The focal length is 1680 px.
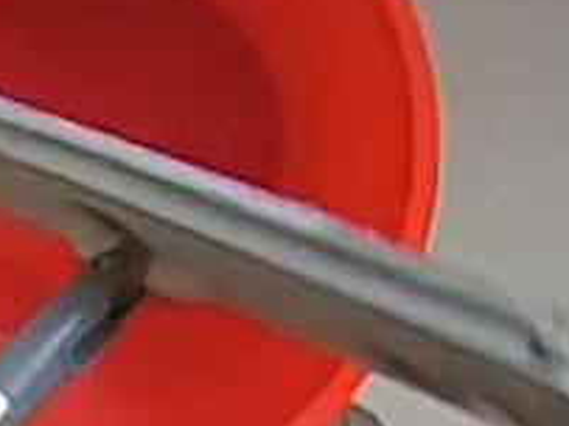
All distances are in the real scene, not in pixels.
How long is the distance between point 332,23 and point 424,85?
0.061 m

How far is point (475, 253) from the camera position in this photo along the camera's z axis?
1.171 meters

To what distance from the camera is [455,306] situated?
0.460m

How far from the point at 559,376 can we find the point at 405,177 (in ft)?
1.298

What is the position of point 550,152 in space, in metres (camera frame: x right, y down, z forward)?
(0.176, -0.040, 1.143)

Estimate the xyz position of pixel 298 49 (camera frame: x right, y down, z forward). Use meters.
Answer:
(0.007, -0.085, 0.881)

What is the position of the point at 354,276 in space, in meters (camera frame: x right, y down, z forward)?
(0.020, 0.018, 0.482)

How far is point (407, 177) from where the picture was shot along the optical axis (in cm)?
82.6

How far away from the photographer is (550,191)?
114.3 cm

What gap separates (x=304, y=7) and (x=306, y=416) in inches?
8.07

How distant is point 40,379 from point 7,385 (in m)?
0.012

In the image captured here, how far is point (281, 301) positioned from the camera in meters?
0.569

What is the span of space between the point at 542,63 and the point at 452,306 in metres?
0.711

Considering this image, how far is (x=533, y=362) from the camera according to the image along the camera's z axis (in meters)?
0.437

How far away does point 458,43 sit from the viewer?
1.203 metres

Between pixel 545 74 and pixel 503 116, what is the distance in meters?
0.045

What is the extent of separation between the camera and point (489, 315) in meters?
0.453

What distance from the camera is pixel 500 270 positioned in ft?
3.807
